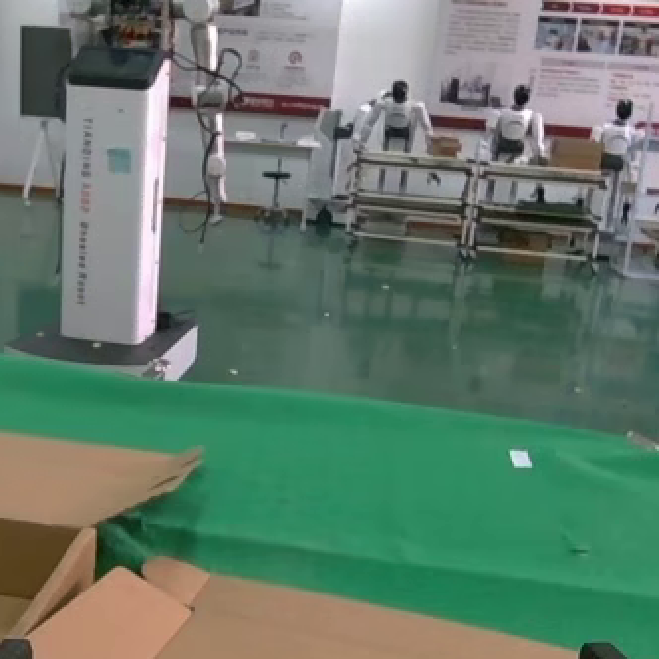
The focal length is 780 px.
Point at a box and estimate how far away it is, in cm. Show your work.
Position in the image: (570, 153)
Edges: (550, 151), (602, 156)
Size in pixels = √((602 - 550)² + (156 - 151)²) = 52 px
Real size ≈ 35.2 cm
Depth = focal length × real size / size in pixels = 780 × 35.2 / 52 = 528.0 cm
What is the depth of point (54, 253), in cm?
526.1
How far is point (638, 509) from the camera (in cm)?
61.6
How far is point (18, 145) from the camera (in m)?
7.039
